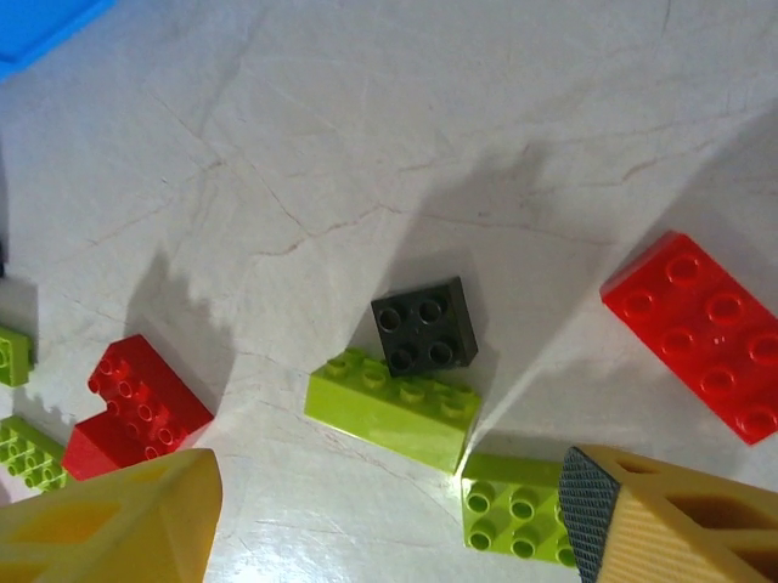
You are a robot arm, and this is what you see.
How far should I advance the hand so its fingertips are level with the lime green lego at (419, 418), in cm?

About 6.8 cm.

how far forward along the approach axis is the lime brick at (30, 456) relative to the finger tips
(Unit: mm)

About 155 mm.

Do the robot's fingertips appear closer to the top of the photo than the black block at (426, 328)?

No.

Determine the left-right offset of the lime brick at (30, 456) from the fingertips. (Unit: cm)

Left by 22.6 cm.

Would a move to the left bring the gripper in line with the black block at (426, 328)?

No.

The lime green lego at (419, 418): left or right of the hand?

Right.

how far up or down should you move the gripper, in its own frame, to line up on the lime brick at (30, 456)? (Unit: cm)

Down by 15.4 cm.

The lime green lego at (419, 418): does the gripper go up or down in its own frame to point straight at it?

Down.

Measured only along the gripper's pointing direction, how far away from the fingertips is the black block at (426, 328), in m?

About 0.087 m.

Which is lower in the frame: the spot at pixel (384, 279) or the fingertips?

The fingertips.

